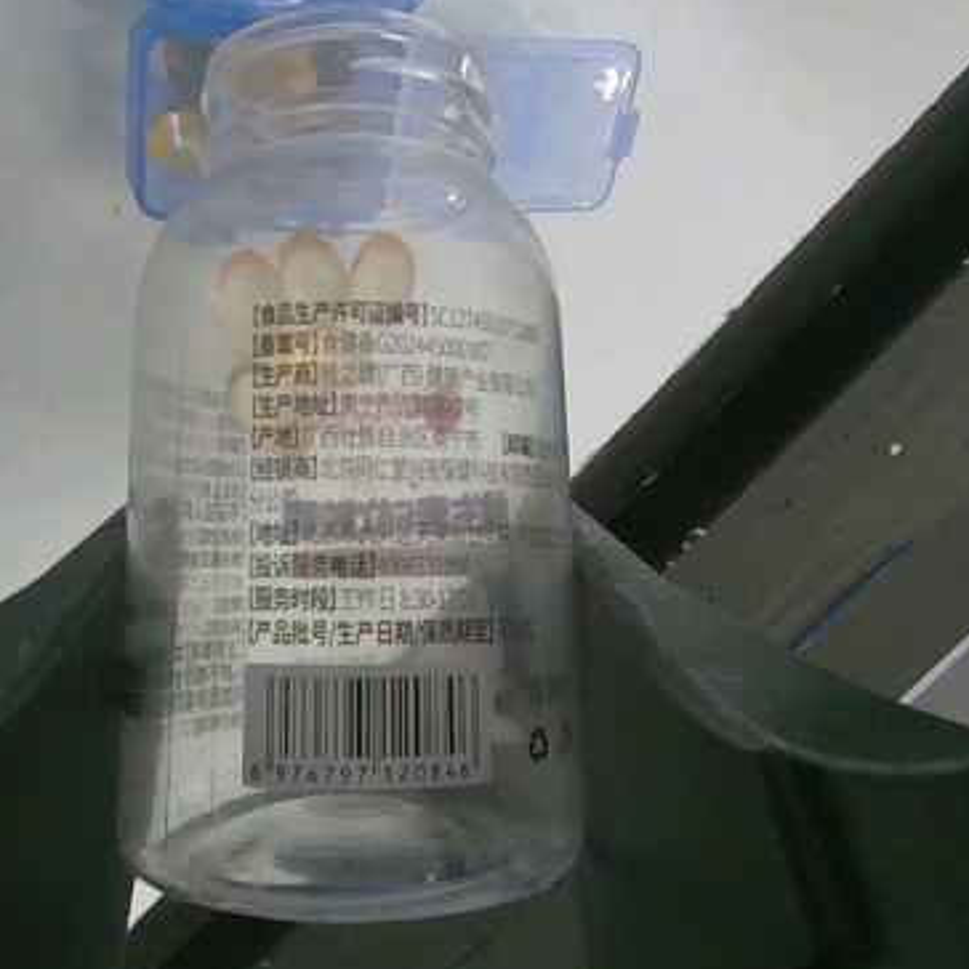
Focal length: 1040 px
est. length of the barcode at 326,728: 2 cm
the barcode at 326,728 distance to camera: 10 cm
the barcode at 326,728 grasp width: 1 cm
